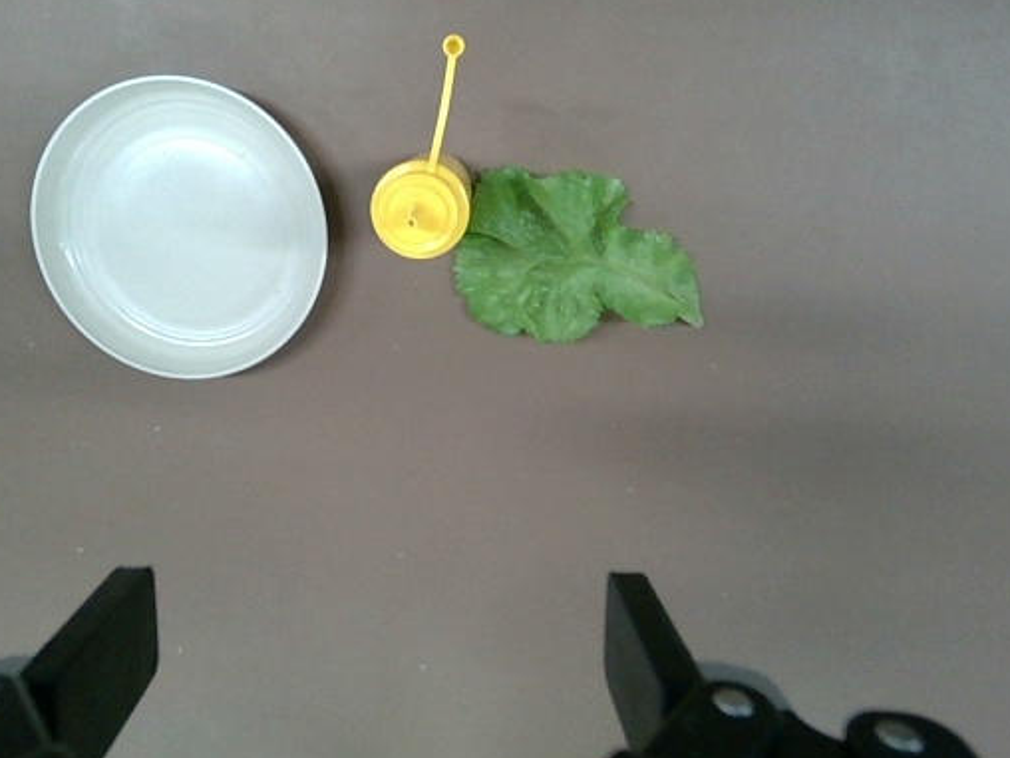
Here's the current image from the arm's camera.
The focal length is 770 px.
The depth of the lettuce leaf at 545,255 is 50.1 cm.
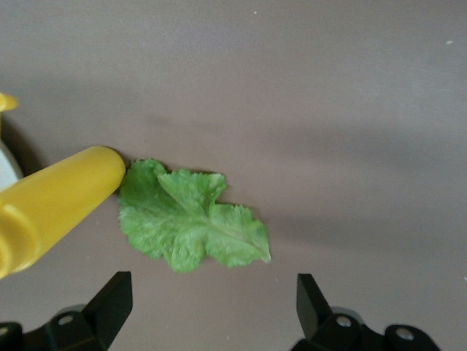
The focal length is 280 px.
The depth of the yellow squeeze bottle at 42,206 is 16.8 cm.
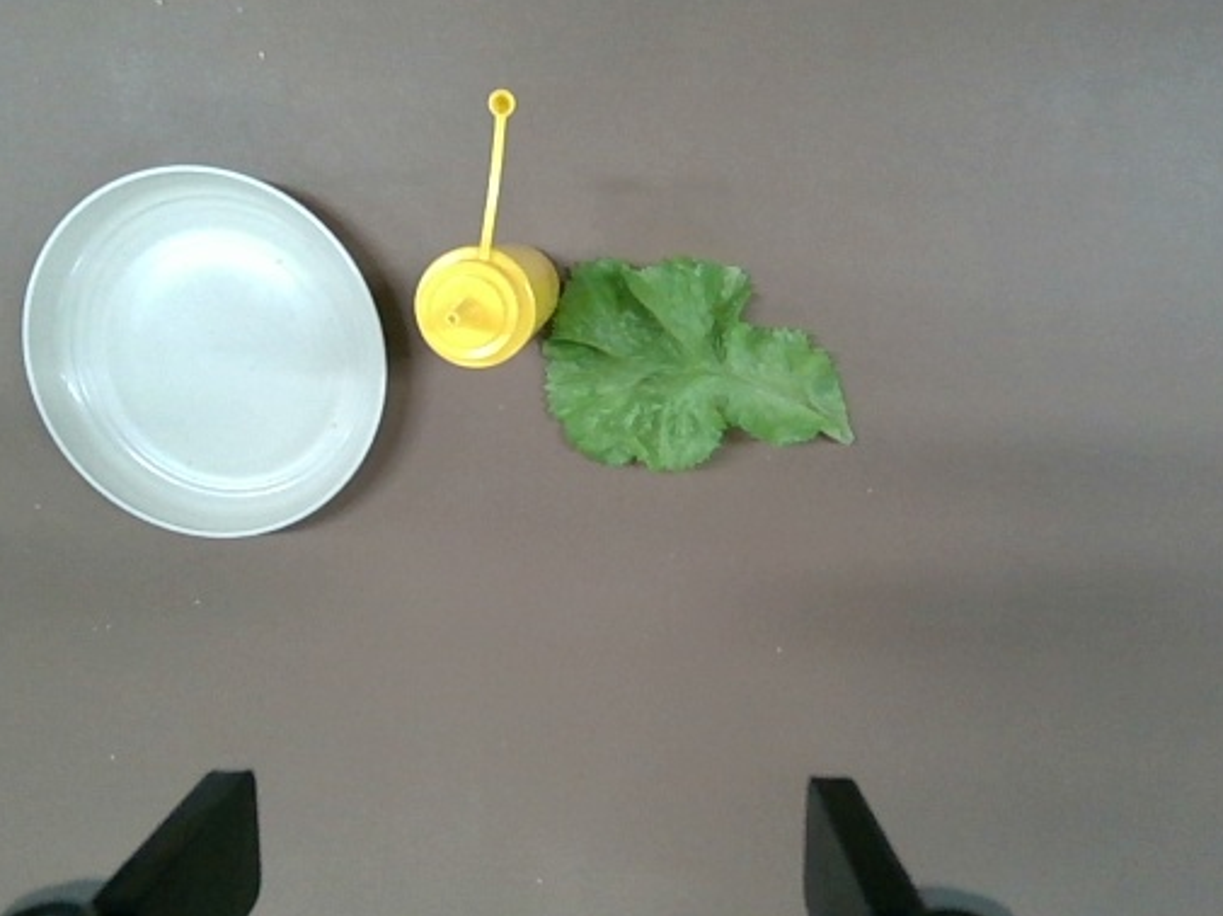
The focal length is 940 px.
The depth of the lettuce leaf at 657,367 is 49.8 cm.
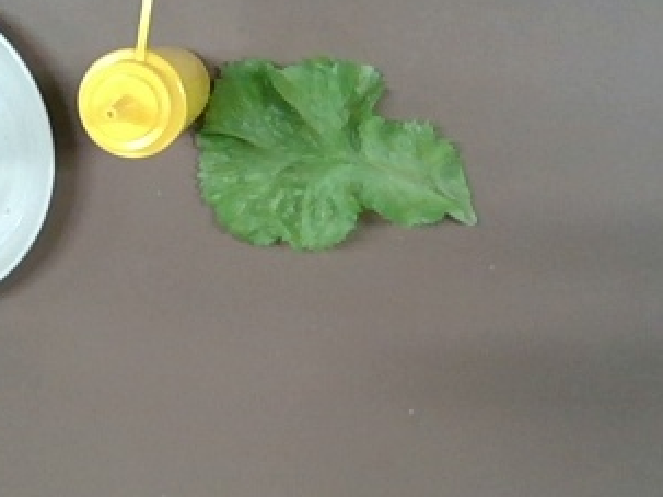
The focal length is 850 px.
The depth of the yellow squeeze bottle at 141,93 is 35.4 cm.
